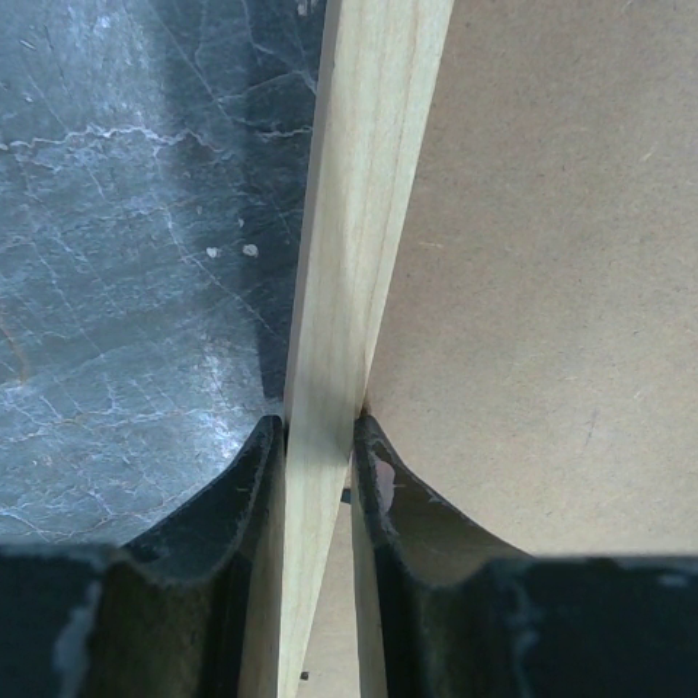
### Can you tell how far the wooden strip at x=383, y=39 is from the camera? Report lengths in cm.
Approximately 9.5 centimetres.

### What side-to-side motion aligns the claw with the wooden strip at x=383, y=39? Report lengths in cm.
1.1 centimetres to the right, approximately.

